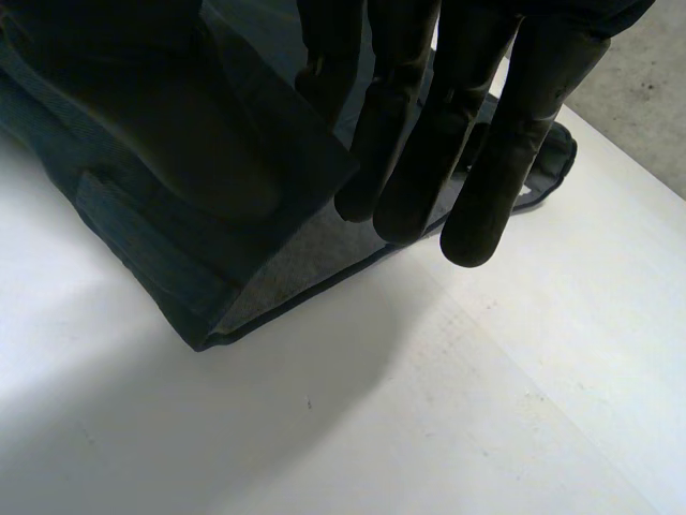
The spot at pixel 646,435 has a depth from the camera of 208 millimetres.
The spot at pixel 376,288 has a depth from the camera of 192 millimetres.
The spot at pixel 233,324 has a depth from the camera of 148 millimetres.
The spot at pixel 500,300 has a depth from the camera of 225 millimetres.
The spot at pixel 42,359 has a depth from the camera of 118 millimetres.
